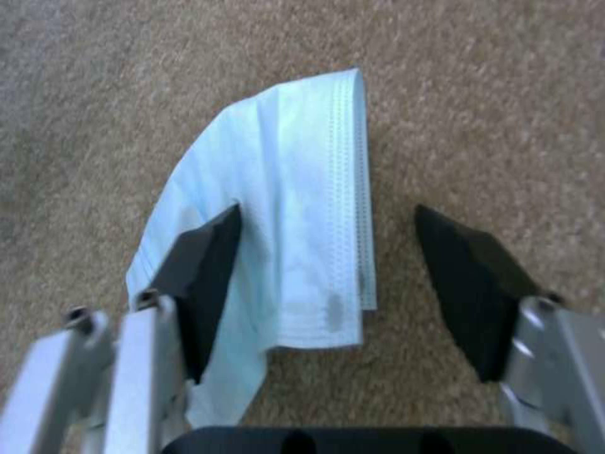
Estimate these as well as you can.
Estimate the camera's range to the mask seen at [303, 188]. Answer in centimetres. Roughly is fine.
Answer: 12 cm.
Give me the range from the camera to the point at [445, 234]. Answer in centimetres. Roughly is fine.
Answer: 11 cm.
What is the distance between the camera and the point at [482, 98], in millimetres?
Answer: 133 mm.
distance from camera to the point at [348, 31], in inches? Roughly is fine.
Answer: 6 in.
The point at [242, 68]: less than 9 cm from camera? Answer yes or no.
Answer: No.
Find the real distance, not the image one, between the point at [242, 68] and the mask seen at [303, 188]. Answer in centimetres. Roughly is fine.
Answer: 8 cm.
